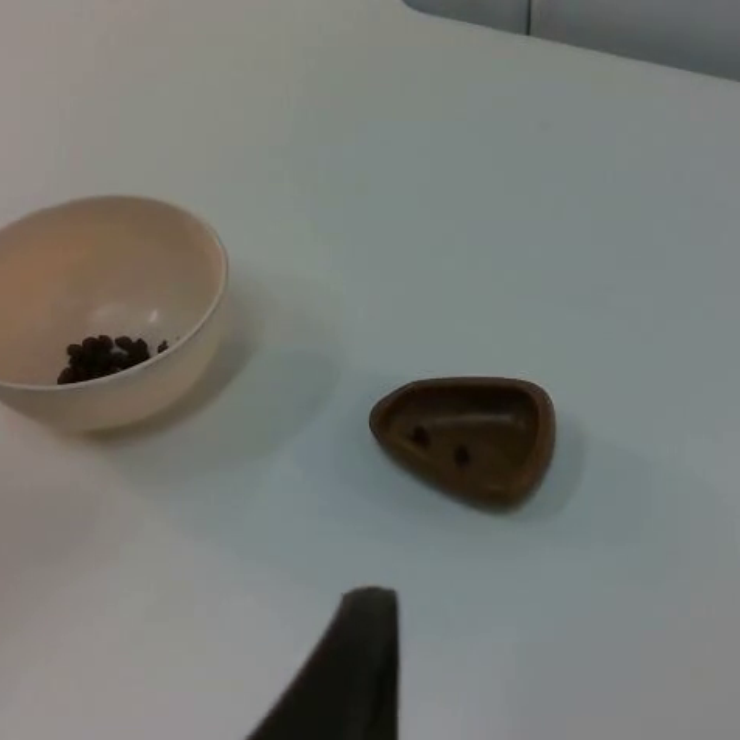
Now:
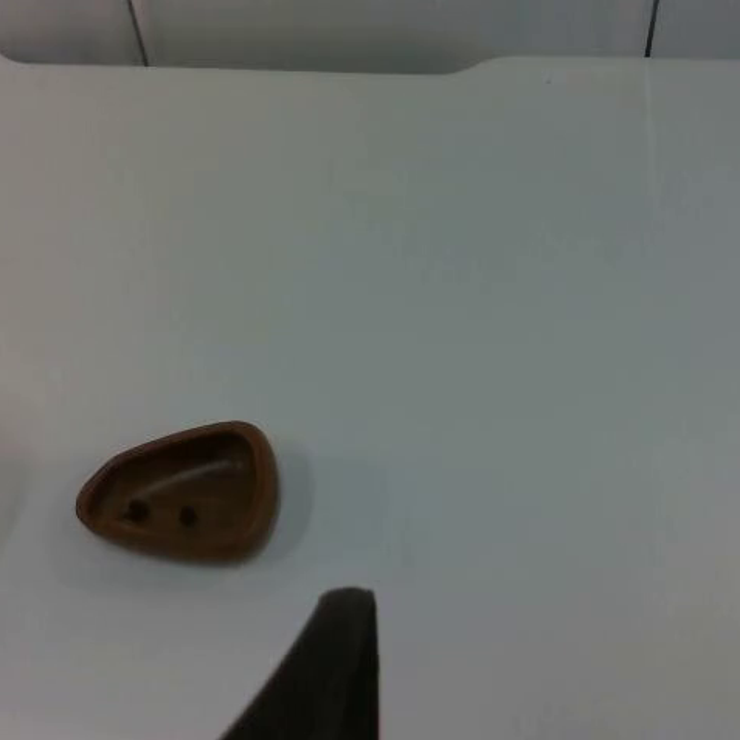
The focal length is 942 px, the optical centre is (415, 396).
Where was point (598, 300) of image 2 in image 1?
out of view
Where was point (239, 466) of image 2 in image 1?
[521, 424]
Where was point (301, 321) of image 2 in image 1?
[613, 307]
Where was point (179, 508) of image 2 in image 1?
[455, 445]
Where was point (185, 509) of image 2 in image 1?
[460, 449]
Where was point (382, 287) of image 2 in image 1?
[703, 294]
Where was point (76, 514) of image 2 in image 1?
[369, 422]
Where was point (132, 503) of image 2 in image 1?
[417, 428]
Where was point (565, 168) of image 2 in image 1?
out of view
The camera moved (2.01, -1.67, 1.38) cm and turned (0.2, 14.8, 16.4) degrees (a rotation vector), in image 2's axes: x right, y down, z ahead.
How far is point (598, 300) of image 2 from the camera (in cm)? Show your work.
Same point in image 1: out of view, so can't triangulate
Depth by eye ~ 55.2 cm
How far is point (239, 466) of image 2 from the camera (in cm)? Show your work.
Same point in image 1: (521, 424)
Lens distortion: small
Corrected for the turn = (521, 424) rotated by (-0.2, -14.8, -16.4) degrees = (284, 431)
Disparity in x = 284 - 239 = 45 px
Pixels from centre = 284 - 415 = -131 px
Depth = (focal length * move right - pixels from centre * move ahead) / disparity = (942 * 2.01 - (-131) * 1.38) / 45 = (1893.42 - (-180.78)) / 45 = 2074.2 / 45 = 46.1 cm
